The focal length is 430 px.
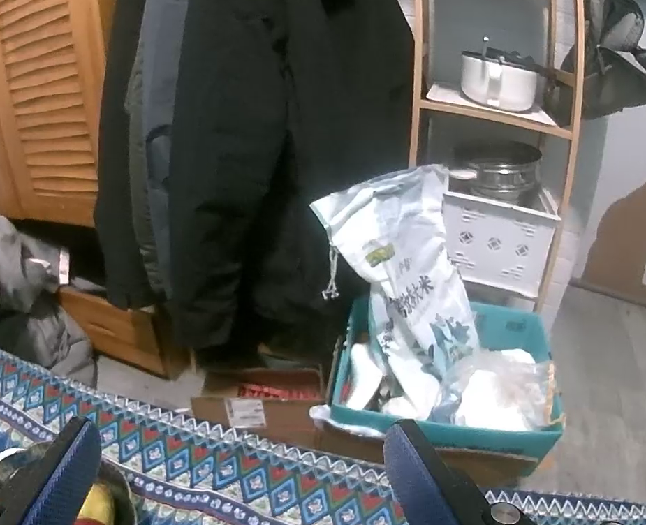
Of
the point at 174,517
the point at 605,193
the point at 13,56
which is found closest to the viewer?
the point at 174,517

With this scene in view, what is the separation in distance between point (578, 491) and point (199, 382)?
998 millimetres

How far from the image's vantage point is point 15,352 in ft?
2.66

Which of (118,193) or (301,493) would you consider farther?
(118,193)

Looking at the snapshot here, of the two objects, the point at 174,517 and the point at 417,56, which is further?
the point at 417,56

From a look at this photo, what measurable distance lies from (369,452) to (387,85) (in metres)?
0.60

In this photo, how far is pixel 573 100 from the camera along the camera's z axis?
62.1 centimetres

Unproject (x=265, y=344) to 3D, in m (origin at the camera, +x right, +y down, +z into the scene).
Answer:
(-0.132, 0.191, 0.986)

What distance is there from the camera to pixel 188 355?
106.6 cm

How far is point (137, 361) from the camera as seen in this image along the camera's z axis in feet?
3.30

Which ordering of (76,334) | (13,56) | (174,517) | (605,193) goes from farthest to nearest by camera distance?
(605,193) → (76,334) → (13,56) → (174,517)

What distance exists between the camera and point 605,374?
1.11 meters

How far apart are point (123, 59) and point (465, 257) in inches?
26.59

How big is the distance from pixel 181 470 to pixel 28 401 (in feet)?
0.88

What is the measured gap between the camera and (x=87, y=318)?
99.3 cm

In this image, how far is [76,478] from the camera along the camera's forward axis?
0.08 meters

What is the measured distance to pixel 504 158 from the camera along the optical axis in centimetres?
80.4

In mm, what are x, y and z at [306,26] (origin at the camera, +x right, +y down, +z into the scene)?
(-10, -348, 568)

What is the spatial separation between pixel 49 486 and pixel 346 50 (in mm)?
751

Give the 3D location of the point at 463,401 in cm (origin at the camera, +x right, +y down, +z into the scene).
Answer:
(20.9, 19.3, 57.9)

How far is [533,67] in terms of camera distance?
665 millimetres

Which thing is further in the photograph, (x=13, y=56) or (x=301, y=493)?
(x=13, y=56)

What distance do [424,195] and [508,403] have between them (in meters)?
0.33
